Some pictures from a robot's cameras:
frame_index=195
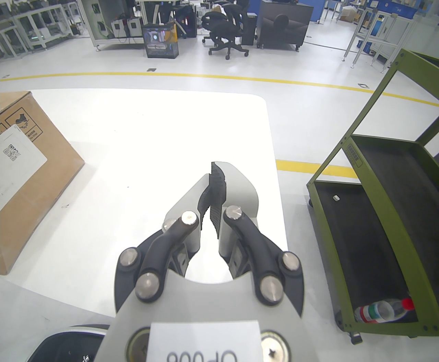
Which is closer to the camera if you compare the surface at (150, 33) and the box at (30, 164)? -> The box at (30, 164).
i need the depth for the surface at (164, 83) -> 6.5 ft.
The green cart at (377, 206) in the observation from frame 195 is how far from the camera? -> 1.6 ft.
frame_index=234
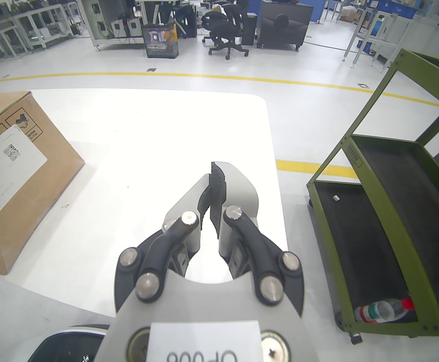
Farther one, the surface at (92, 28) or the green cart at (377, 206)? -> The surface at (92, 28).
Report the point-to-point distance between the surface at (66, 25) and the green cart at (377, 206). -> 20.6 ft.
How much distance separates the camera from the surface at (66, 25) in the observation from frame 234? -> 11.6 ft.
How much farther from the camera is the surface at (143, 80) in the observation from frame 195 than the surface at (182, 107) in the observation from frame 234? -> 5.1 ft.
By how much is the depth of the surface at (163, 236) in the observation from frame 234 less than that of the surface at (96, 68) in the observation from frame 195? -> 7.4 ft.
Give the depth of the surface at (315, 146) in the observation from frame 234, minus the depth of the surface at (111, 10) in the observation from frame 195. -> -4.3 ft.
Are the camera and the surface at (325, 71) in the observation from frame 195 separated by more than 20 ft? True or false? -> False.
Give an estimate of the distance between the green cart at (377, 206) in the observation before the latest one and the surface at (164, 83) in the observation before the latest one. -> 7.4 ft.
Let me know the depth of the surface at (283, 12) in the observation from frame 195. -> 7.7 ft.
